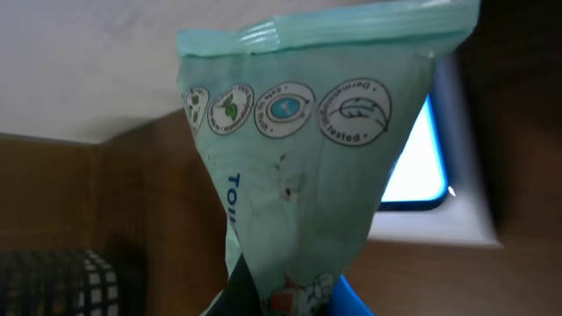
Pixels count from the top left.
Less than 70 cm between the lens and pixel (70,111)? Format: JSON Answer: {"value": true}
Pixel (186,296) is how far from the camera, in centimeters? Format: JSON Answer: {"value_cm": 39.1}
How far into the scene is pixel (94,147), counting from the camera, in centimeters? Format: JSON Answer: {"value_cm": 75.8}
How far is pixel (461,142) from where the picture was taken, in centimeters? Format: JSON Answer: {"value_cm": 18.5}
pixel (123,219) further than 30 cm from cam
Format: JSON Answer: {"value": true}
